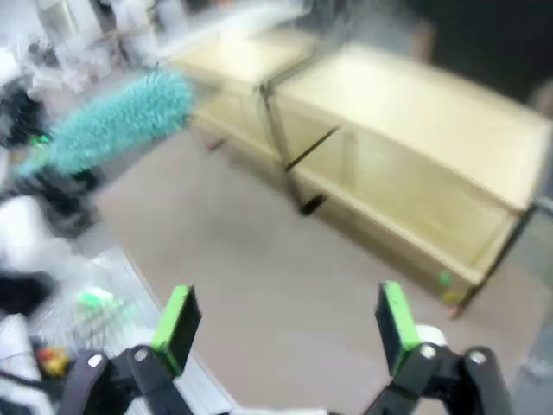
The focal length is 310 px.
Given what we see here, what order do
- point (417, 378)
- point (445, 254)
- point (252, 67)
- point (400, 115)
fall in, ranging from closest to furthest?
point (417, 378), point (400, 115), point (445, 254), point (252, 67)

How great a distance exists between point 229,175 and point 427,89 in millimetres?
589

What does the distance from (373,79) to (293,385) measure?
53.6 centimetres

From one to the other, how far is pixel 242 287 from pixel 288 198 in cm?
25.0

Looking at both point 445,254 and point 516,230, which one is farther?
point 445,254

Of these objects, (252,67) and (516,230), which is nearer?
(516,230)

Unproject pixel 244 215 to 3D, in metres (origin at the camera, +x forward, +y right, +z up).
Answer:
(0.769, -0.081, -0.006)

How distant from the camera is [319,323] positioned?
0.57m

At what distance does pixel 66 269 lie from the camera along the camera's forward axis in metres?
0.72

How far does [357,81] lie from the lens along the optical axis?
1.449 feet

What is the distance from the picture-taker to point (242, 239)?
725 mm

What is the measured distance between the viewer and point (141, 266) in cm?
74.3

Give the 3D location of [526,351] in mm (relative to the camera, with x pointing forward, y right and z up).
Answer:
(413, 475, -262)

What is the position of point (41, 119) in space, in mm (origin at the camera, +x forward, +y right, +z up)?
(477, -471, 187)

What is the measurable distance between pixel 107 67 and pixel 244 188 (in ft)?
5.48

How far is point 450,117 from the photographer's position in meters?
0.36

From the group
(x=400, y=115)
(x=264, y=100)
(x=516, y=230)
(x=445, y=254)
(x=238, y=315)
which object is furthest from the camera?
(x=238, y=315)

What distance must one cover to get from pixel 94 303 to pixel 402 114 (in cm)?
93.3

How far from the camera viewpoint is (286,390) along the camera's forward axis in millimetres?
504

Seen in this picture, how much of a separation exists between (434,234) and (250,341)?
0.39 metres

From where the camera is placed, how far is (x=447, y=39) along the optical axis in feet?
2.18

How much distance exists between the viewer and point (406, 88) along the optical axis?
16.19 inches

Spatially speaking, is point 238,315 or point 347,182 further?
point 238,315
